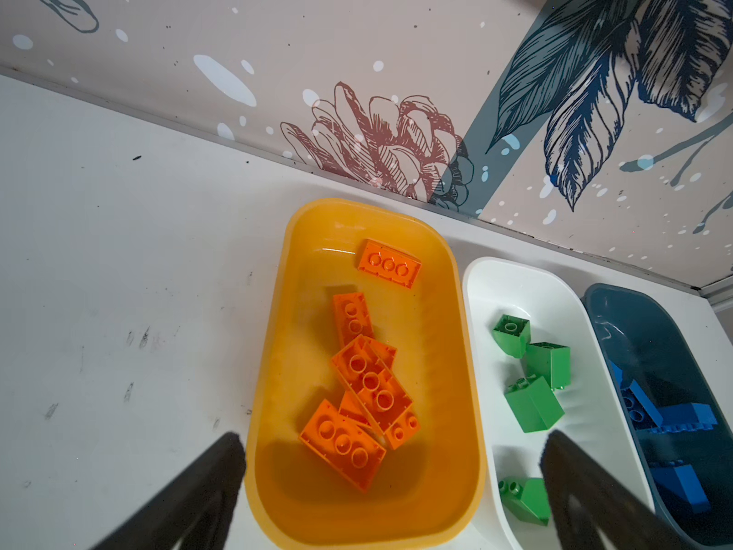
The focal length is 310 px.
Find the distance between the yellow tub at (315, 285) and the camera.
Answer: 31.0cm.
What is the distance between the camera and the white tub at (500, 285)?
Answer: 35.0cm.
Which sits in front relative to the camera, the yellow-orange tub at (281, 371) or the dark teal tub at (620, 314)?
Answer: The yellow-orange tub.
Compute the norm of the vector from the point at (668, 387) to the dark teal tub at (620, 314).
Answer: 9.7cm.
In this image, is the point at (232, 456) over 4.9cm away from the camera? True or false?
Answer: True.
